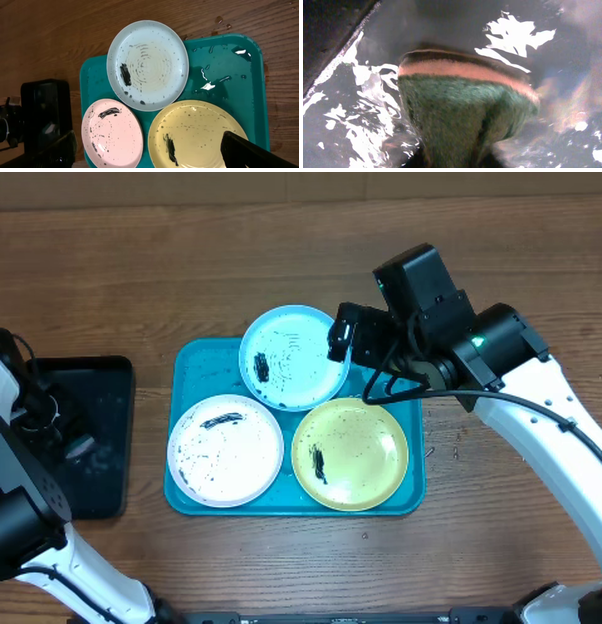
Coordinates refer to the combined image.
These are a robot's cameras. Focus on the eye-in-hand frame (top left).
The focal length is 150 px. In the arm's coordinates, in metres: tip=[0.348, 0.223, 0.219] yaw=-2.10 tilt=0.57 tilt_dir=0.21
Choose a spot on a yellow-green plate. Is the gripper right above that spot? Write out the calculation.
Yellow-green plate: at (196, 135)
Spot straight below the gripper: (193, 100)
Offset right in the image ~ 0.006 m
Offset up in the image ~ -0.070 m
Image right, in the arm's axes = (cos(yaw), sin(yaw)) = (cos(-2.10), sin(-2.10)) = (-0.505, -0.863)
Image up, in the arm's axes = (-sin(yaw), cos(yaw)) = (0.863, -0.505)
Move = offset right * image right + offset up * image up = 0.006 * (-0.505, -0.863) + (-0.070) * (0.863, -0.505) = (-0.063, 0.030) m
Target = tip + move = (0.348, 0.223) + (-0.063, 0.030) = (0.285, 0.253) m
Distance to move = sqrt((-0.063)**2 + 0.030**2) = 0.070 m
Lined up (within 0.02 m)? 0.070 >= 0.02, so no
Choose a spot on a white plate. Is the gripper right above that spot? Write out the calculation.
White plate: at (152, 70)
Spot straight below the gripper: (193, 100)
Offset right in the image ~ -0.087 m
Offset up in the image ~ 0.060 m
Image right, in the arm's axes = (cos(yaw), sin(yaw)) = (cos(-2.10), sin(-2.10)) = (-0.505, -0.863)
Image up, in the arm's axes = (-sin(yaw), cos(yaw)) = (0.863, -0.505)
Move = offset right * image right + offset up * image up = -0.087 * (-0.505, -0.863) + 0.060 * (0.863, -0.505) = (0.096, 0.045) m
Target = tip + move = (0.348, 0.223) + (0.096, 0.045) = (0.444, 0.268) m
Distance to move = sqrt(0.096**2 + 0.045**2) = 0.106 m
Lined up (within 0.02 m)? 0.106 >= 0.02, so no
